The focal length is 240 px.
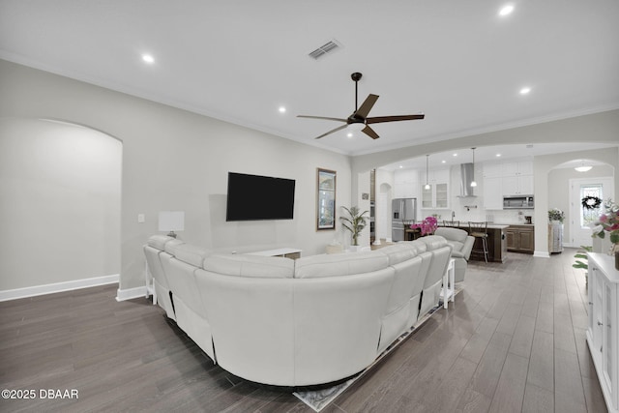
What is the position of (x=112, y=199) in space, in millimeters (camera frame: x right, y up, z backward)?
(-3544, 122, -4379)

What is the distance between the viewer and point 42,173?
3.73m

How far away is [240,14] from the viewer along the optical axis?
2135 mm

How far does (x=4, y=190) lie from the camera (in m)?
3.43

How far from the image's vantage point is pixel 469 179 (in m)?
8.18

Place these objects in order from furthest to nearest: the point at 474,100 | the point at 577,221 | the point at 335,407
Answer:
the point at 577,221 → the point at 474,100 → the point at 335,407

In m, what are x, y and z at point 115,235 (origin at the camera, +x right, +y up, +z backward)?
(-3.51, -0.52, -4.40)

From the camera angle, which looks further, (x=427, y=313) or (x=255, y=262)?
(x=427, y=313)

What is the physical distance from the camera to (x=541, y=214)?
6.84 meters

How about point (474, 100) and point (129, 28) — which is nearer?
point (129, 28)

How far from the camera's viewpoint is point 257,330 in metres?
1.55

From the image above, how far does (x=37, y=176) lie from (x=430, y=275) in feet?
18.6

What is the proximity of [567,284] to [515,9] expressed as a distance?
4.66 metres

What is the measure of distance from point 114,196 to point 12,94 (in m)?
2.00

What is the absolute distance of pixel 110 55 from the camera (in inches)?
108

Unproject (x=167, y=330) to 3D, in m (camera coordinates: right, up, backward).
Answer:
(-1.52, -1.33, -2.60)

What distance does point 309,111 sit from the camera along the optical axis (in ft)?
13.8

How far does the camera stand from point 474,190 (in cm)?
829

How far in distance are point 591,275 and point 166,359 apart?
13.0 feet

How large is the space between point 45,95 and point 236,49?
242 cm

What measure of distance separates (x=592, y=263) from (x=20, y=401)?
4.50 metres

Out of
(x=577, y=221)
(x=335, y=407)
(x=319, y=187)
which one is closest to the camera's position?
(x=335, y=407)

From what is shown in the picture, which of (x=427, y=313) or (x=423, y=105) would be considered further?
(x=423, y=105)
